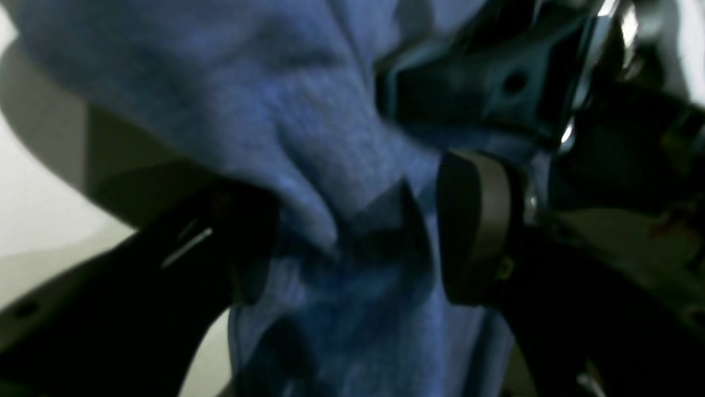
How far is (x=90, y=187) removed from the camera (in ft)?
0.324

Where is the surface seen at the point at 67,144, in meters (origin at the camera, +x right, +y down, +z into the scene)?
(-0.073, -0.014, 0.096)

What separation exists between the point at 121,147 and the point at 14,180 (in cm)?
2.4

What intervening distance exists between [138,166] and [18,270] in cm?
3.7

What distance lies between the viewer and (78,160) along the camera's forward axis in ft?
0.320

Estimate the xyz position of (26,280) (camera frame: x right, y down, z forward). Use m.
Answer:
(-0.077, 0.019, 0.088)

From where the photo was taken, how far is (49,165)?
3.66 inches

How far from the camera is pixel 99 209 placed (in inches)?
3.94

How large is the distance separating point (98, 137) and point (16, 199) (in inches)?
0.93

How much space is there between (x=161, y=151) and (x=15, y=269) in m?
0.045

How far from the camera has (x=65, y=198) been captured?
3.74 inches

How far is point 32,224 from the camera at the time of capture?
0.090 meters

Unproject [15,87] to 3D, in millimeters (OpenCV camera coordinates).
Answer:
(-81, -27, 89)

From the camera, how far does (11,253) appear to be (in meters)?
0.087

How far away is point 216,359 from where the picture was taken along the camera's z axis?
113 millimetres

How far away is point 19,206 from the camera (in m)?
0.089
